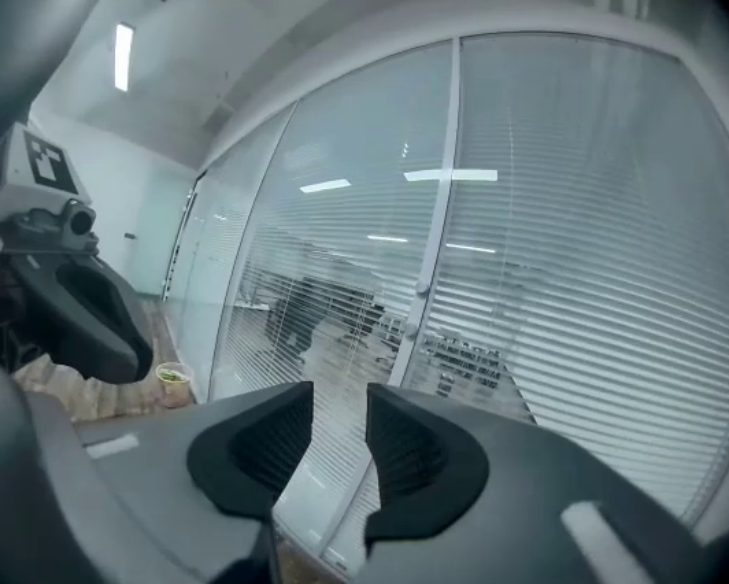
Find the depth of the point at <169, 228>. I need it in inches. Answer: 84.4
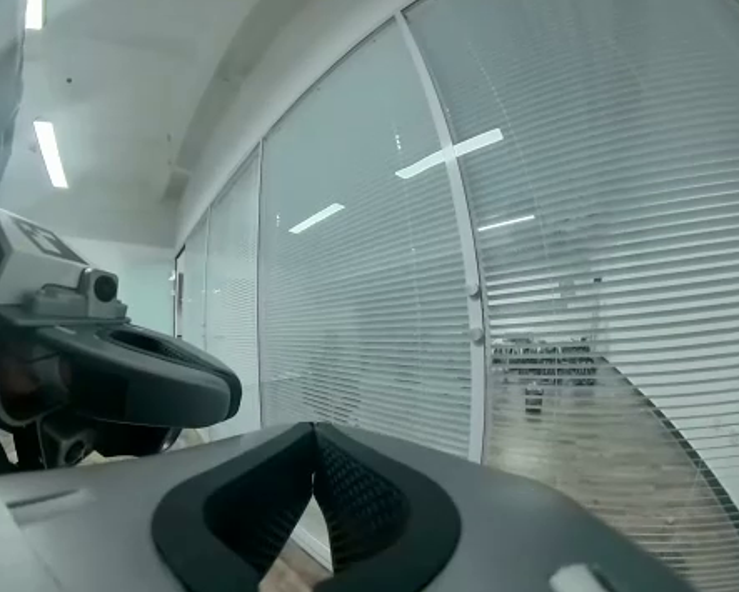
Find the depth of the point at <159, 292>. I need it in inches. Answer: 100.5
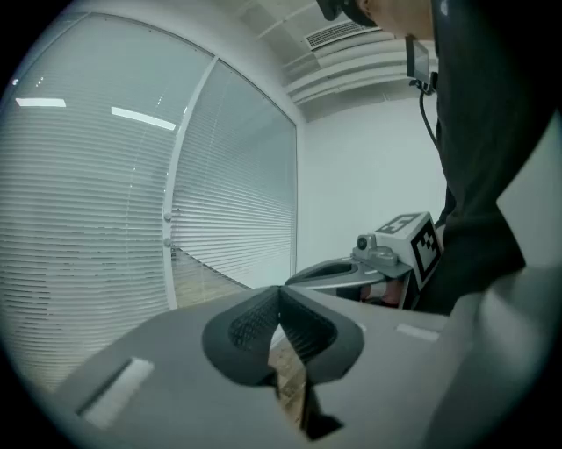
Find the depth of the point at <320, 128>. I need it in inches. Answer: 40.4
